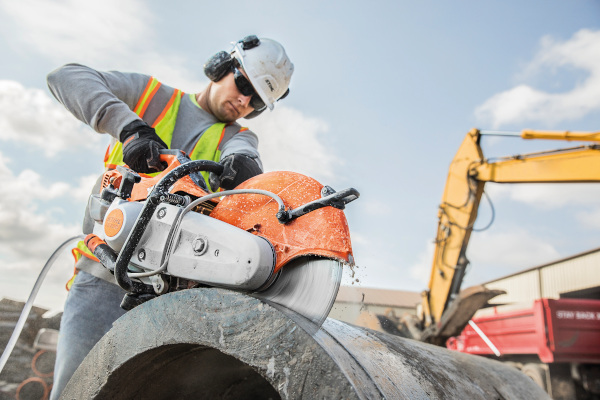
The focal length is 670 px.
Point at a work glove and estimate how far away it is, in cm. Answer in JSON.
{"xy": [142, 147], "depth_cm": 182.5}
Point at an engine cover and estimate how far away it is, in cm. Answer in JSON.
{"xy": [205, 250], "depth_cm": 154.4}
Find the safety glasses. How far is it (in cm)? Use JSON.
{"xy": [247, 89], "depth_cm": 229.2}
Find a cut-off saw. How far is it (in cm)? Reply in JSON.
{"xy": [223, 234], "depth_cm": 154.2}
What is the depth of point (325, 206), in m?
1.537
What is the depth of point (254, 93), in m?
2.314
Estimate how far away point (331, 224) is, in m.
1.512
